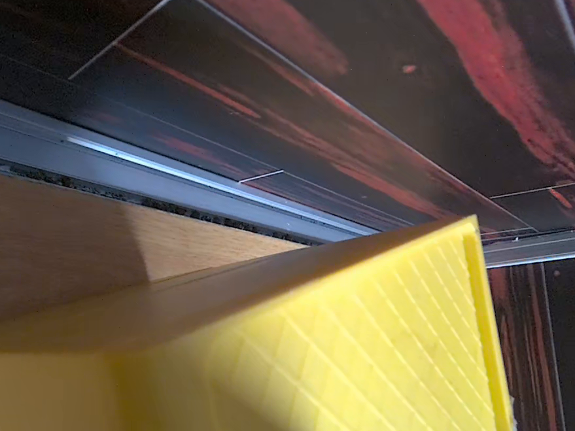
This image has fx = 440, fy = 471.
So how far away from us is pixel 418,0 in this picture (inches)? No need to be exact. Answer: 9
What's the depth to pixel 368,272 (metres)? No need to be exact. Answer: 0.12
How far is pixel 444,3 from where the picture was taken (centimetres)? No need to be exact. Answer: 24
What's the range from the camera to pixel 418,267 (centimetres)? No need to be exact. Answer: 15
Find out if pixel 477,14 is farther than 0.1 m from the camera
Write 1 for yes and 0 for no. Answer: 1
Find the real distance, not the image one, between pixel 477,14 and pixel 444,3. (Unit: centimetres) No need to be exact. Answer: 2
